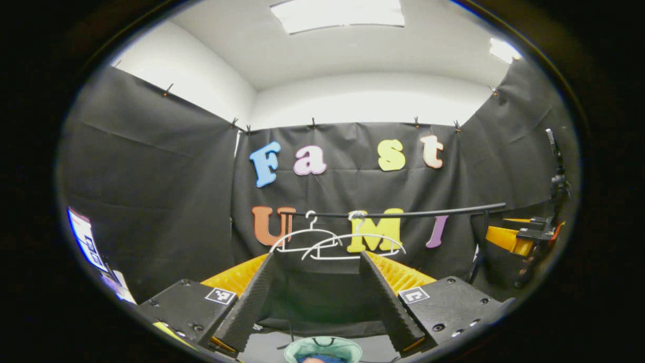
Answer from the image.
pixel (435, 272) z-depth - 66.5 cm
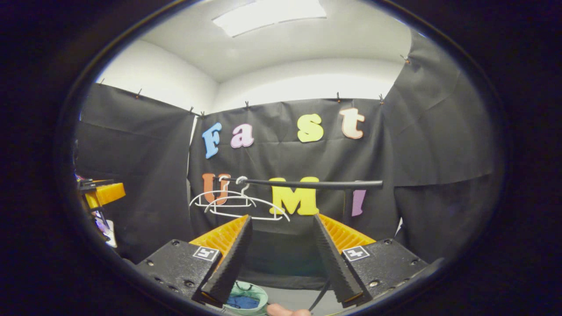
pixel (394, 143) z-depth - 75.5 cm
